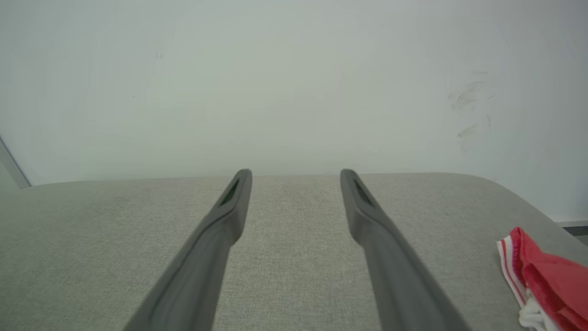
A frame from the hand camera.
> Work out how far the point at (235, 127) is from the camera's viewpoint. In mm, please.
around 598 mm
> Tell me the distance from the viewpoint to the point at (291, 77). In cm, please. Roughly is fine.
around 54 cm
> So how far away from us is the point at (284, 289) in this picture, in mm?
around 222 mm
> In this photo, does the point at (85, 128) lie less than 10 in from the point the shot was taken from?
nope
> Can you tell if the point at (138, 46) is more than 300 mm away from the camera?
yep
